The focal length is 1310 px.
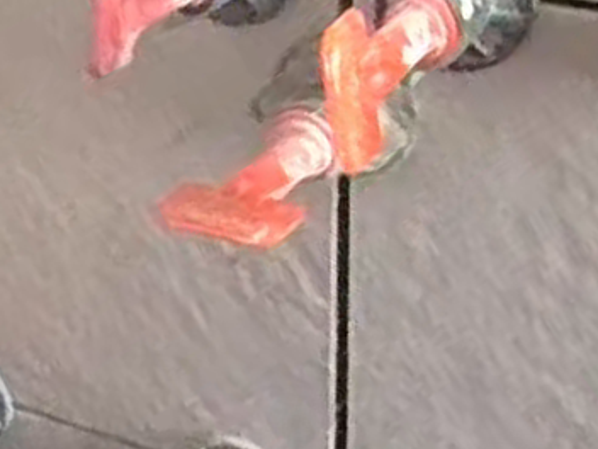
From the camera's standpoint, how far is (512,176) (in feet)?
0.89

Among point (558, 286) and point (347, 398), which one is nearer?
point (558, 286)

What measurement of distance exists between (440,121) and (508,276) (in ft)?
0.12

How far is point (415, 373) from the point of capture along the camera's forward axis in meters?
0.31

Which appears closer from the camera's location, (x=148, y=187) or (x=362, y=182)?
(x=362, y=182)

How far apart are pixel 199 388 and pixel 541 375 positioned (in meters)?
0.10

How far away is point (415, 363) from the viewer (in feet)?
1.01

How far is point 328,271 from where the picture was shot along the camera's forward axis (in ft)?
1.01

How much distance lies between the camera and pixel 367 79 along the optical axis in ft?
0.73

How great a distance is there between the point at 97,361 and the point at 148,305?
0.100ft

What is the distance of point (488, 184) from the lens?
0.28 metres

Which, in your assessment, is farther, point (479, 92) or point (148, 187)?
point (148, 187)

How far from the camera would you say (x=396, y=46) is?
0.746 feet

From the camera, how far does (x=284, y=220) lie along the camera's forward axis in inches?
9.39

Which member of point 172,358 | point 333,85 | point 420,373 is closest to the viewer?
point 333,85

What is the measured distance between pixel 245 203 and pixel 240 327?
8.9 centimetres

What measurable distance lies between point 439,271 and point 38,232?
0.11 metres

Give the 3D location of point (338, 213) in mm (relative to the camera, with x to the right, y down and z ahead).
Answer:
(9, -3, 298)

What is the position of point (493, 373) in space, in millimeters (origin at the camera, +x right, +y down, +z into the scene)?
(44, 34, 299)

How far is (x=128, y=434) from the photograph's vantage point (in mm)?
366

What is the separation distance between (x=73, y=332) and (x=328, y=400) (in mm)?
77

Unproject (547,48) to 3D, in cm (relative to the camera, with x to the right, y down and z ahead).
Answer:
(4.8, -3.4, 25.4)

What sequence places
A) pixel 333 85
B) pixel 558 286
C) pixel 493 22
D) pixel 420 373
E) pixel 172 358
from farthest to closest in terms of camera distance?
pixel 172 358 > pixel 420 373 > pixel 558 286 > pixel 493 22 > pixel 333 85
